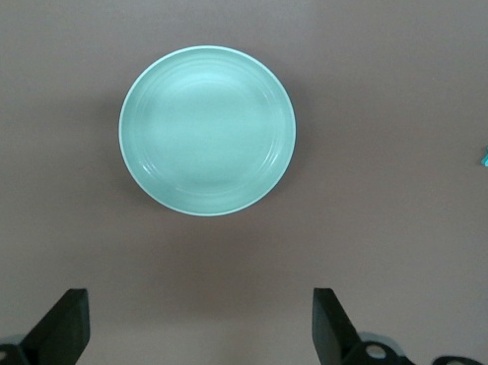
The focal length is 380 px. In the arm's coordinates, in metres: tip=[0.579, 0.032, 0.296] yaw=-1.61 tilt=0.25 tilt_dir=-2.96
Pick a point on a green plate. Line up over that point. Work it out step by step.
Green plate: pixel (206, 129)
Where the gripper would land: (201, 123)
Error right in the picture ≈ 0.005 m
Error up in the picture ≈ -0.008 m
Picture right, in the arm's axes = (cos(yaw), sin(yaw)) = (cos(-1.61), sin(-1.61)) = (-0.039, -0.999)
Picture up, in the arm's axes = (-sin(yaw), cos(yaw)) = (0.999, -0.039)
Move = error right × picture right + error up × picture up = 0.005 × (-0.039, -0.999) + (-0.008) × (0.999, -0.039) = (-0.008, -0.005) m
Goal = tip + move = (0.579, 0.032) + (-0.008, -0.005) = (0.571, 0.027) m
Length of the move = √((-0.008)² + (-0.005)²) = 0.009 m
Lined up before moving (within 0.02 m)? 0.009 < 0.02, so yes
